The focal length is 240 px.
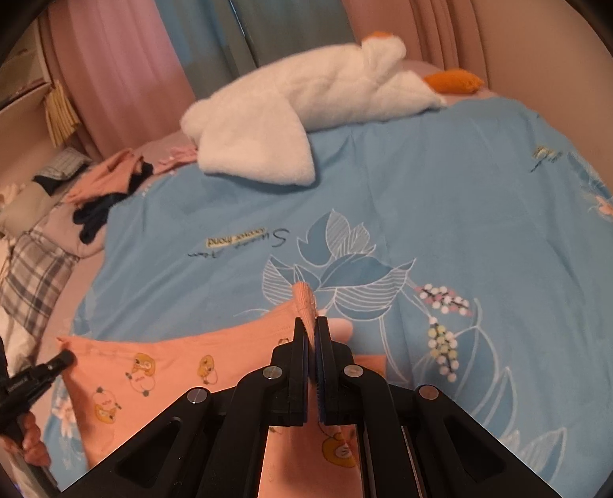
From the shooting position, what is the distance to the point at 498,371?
14.3 cm

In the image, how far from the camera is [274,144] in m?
0.374

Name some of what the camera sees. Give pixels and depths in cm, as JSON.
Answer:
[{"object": "plush goose", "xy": [310, 109], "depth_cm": 37.5}]

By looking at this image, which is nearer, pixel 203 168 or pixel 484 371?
pixel 484 371

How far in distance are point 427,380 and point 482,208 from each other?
0.742 feet

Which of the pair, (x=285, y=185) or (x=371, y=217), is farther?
(x=285, y=185)

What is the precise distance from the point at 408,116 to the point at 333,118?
150mm

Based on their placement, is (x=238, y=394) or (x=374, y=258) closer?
(x=238, y=394)

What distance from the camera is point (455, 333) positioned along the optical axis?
0.179 metres

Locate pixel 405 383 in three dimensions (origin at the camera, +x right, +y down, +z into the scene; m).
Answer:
(0.083, 0.111, 0.169)

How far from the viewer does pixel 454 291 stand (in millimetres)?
205

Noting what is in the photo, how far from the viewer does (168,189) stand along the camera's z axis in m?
0.488

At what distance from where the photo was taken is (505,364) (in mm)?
144

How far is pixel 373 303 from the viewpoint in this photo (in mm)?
234

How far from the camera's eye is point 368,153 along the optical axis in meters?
0.373

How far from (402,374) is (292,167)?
323 millimetres

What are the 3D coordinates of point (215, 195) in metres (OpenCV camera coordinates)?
(-0.178, -0.106, 0.448)

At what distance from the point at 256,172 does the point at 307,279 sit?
0.214 m
